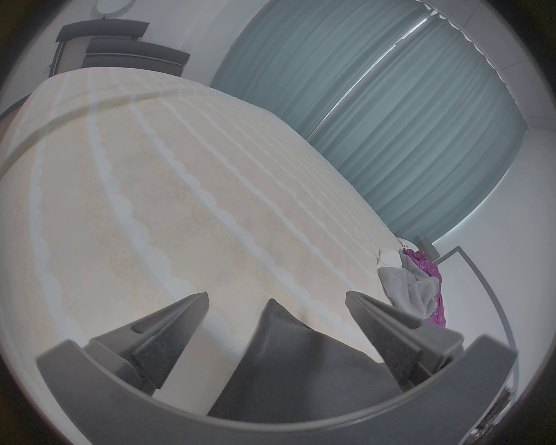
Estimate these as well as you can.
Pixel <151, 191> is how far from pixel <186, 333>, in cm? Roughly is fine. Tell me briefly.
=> approx 12 cm
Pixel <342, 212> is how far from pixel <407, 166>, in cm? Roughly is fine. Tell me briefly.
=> approx 125 cm
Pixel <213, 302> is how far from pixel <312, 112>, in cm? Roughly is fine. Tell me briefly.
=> approx 161 cm
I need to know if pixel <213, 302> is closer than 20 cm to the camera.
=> Yes
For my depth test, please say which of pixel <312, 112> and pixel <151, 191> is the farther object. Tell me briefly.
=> Looks like pixel <312, 112>.
